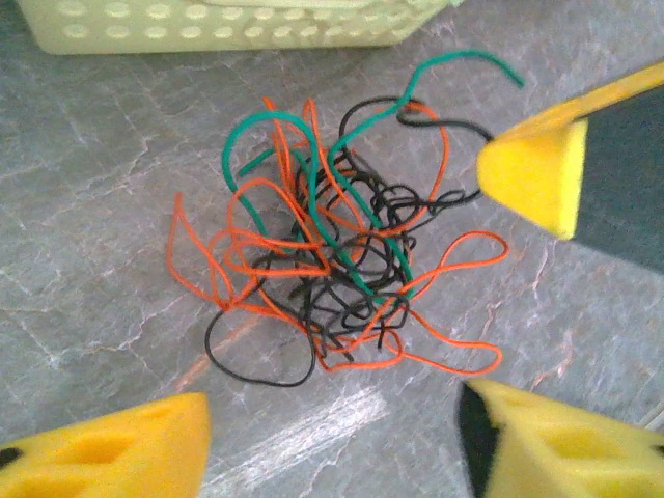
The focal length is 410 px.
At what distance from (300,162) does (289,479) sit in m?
0.16

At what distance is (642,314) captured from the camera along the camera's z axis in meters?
0.35

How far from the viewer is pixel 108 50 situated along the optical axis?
0.17m

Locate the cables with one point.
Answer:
(332, 249)

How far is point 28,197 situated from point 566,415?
0.19 m

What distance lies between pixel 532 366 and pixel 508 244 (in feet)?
0.28

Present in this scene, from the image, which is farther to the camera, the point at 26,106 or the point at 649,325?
the point at 649,325

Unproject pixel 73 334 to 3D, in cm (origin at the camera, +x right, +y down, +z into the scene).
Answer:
(-10.4, 3.5, 16.6)

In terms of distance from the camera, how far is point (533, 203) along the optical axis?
4.90 inches

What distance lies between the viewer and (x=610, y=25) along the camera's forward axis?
37.1cm

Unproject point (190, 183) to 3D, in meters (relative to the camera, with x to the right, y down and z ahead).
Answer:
(-0.064, -0.032, 0.192)

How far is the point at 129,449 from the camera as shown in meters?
0.07

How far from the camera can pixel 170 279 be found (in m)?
0.18

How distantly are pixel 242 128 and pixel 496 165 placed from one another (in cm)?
12.5

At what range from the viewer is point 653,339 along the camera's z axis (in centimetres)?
35.0

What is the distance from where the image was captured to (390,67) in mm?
252

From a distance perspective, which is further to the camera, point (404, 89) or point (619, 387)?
point (619, 387)

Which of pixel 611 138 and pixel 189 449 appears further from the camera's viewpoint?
pixel 611 138
